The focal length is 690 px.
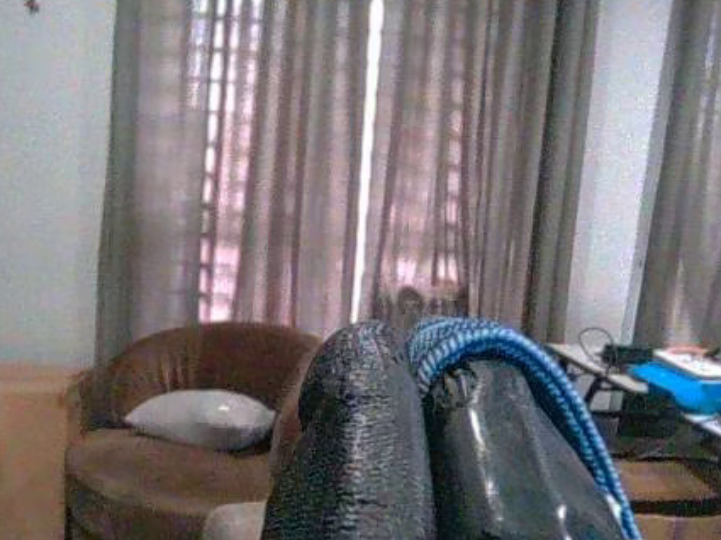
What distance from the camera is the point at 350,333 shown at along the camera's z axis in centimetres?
8.4

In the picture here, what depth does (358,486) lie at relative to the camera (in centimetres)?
6.1

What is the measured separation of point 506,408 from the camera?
73 millimetres

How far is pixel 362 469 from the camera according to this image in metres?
0.06

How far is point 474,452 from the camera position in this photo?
0.220 feet

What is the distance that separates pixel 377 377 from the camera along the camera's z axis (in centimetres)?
7.5

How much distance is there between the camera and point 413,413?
72 millimetres

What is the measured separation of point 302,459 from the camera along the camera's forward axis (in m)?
0.07

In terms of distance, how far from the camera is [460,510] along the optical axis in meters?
0.06
